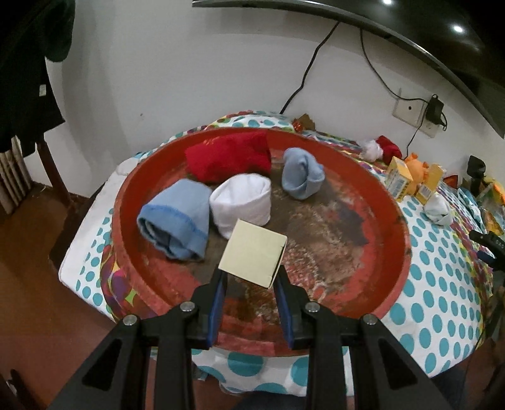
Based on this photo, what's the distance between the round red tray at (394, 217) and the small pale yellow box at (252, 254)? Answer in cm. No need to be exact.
about 20 cm
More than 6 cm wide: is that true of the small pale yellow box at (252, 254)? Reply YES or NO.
NO
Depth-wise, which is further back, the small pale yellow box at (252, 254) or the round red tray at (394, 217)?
the round red tray
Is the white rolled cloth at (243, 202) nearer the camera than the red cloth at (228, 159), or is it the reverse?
the white rolled cloth
